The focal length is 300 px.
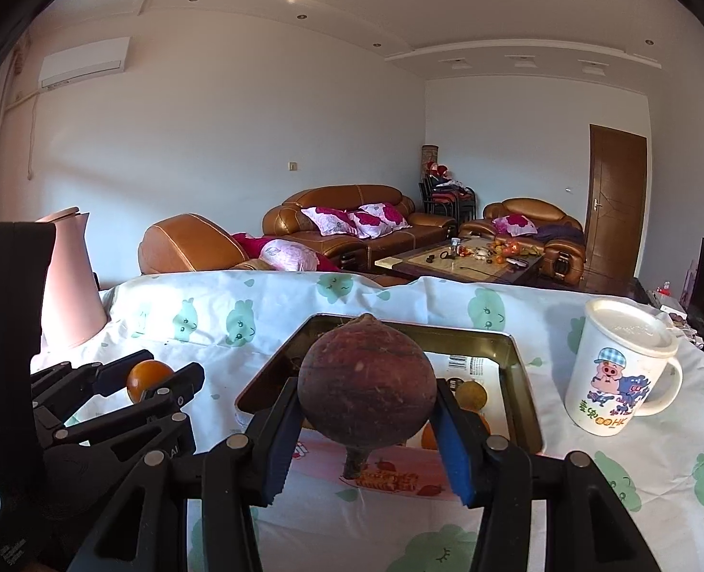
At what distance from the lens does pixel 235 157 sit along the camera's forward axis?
233.7 centimetres

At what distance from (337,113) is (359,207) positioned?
47.44 inches

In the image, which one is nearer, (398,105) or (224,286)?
(224,286)

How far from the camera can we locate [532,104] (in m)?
3.026

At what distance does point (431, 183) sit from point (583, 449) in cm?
425.9

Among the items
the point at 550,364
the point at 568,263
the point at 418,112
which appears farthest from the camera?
the point at 418,112

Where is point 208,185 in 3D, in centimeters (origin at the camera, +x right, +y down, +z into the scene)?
(-124.4, -88.8, 223.1)

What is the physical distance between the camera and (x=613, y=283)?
2797 mm

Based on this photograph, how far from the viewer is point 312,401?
0.302 feet

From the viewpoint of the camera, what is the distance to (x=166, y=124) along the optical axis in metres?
1.786

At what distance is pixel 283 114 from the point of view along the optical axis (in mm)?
2553

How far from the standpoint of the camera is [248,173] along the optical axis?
2476 millimetres

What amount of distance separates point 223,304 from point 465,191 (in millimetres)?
4200

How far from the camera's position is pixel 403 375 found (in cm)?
9.1

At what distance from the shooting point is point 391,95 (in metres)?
3.554

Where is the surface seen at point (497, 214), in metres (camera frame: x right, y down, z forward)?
(1.913, -0.981, 3.490)

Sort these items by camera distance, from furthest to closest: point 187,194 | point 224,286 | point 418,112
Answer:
1. point 418,112
2. point 187,194
3. point 224,286

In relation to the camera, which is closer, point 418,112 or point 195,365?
point 195,365

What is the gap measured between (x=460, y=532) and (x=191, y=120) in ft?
9.176

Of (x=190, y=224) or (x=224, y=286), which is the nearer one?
(x=224, y=286)

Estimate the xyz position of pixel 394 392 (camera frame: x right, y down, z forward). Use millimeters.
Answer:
(13, 33, 87)

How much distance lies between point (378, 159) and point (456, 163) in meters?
1.356

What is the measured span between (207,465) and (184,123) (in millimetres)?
2707
